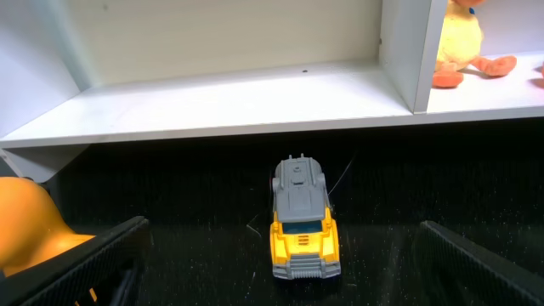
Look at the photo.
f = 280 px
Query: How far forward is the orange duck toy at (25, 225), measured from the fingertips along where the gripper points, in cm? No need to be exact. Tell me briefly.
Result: 7cm in the pointing direction.
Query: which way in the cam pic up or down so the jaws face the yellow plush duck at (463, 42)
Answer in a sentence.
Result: It has to go up to point at the yellow plush duck at (463, 42).
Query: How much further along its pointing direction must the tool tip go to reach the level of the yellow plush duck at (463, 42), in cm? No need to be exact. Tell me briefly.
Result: Approximately 29cm.
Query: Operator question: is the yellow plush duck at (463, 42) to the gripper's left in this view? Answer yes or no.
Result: No
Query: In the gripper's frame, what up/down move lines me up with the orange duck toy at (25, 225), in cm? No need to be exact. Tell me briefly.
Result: Move the gripper 5cm down.
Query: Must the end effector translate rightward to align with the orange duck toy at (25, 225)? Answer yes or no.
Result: No
